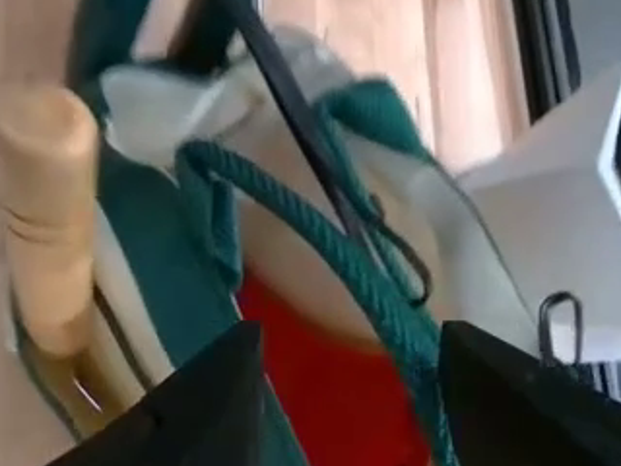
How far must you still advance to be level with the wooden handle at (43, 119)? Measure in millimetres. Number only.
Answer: 5
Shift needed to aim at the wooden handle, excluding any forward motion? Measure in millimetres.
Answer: left by 52 / up by 38
